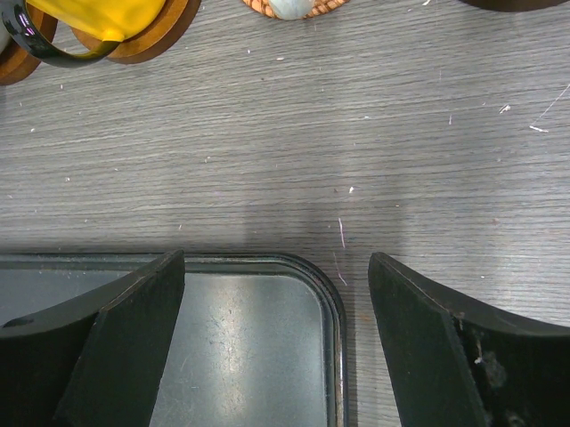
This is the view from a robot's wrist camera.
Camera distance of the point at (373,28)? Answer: 19.5 centimetres
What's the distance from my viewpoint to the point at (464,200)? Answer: 18.1 centimetres
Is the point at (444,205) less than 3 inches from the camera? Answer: nope
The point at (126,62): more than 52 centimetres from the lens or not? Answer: nope
